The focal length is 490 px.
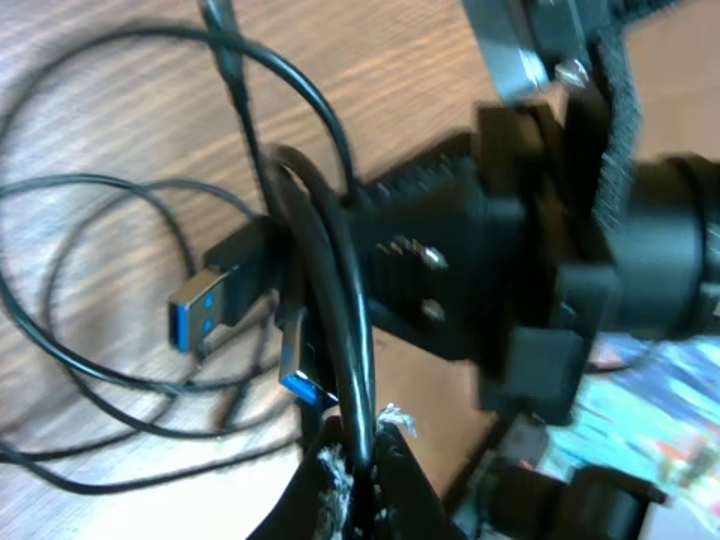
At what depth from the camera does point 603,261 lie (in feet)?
0.360

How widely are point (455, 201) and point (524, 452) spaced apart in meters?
0.429

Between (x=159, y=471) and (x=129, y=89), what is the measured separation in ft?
0.752

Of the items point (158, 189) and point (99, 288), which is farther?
point (158, 189)

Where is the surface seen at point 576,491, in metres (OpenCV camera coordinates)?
(0.164, 0.167, 0.362)

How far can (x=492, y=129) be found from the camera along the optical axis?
15.5 centimetres

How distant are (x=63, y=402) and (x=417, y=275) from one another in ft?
0.730

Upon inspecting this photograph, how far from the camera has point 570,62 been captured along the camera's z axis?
0.108 metres

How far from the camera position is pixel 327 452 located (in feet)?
0.248

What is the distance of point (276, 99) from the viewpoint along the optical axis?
349mm

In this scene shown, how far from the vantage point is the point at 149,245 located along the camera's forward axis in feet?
0.962

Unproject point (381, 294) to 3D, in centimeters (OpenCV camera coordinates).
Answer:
(0.7, 0.8, 16.2)

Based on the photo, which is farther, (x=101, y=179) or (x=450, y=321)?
(x=101, y=179)

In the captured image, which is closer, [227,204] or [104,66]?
[104,66]

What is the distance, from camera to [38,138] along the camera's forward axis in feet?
0.849

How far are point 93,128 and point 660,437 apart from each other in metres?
1.172

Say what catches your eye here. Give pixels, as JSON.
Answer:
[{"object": "blue tongue", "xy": [183, 326]}]

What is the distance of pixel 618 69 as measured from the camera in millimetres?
108
